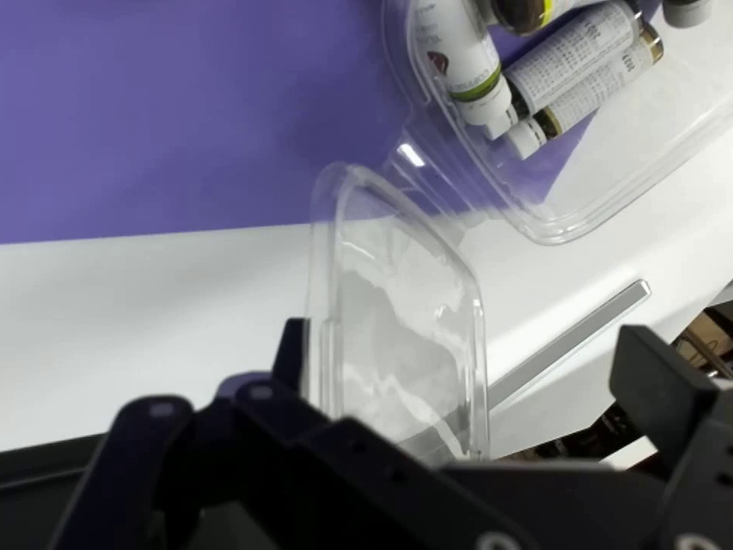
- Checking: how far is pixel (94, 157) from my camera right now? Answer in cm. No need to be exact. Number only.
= 21
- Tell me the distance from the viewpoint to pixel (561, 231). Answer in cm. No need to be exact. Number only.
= 39
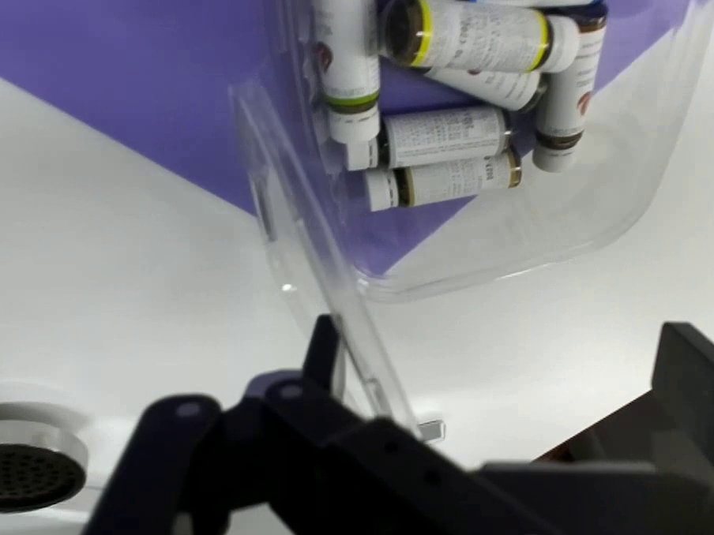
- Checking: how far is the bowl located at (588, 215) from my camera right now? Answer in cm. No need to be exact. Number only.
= 36
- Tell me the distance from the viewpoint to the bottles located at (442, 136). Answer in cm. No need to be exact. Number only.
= 26
